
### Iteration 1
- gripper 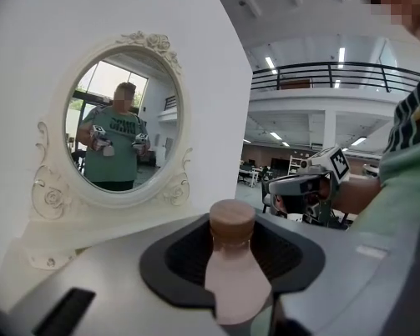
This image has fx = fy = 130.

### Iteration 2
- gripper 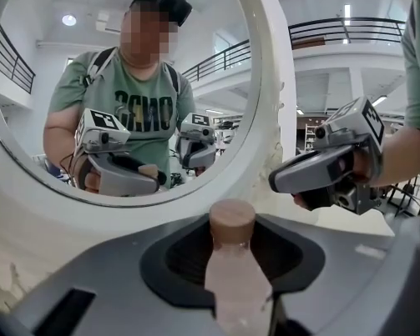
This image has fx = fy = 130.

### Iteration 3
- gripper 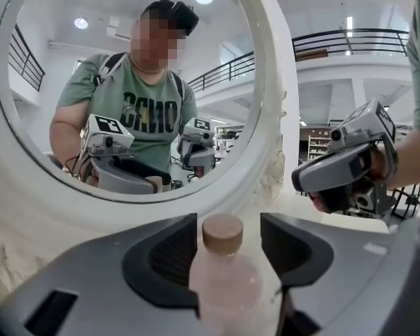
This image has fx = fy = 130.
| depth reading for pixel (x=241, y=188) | 0.194 metres |
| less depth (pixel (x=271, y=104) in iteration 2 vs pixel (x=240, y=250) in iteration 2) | pixel (x=240, y=250) in iteration 2 |
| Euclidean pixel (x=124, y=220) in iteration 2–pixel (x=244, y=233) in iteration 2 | 0.110 metres |
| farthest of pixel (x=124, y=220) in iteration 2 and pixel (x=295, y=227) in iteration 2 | pixel (x=124, y=220) in iteration 2 |
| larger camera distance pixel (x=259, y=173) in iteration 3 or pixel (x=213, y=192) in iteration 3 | pixel (x=259, y=173) in iteration 3 |
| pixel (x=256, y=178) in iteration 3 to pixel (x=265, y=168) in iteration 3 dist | 0.049 metres |
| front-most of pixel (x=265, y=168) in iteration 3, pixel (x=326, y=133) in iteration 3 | pixel (x=265, y=168) in iteration 3 |
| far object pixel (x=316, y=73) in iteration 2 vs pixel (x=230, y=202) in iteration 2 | pixel (x=316, y=73) in iteration 2 |
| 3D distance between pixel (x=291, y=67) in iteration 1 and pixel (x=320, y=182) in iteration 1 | 3.920 metres |
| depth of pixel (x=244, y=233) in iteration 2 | 0.087 metres |
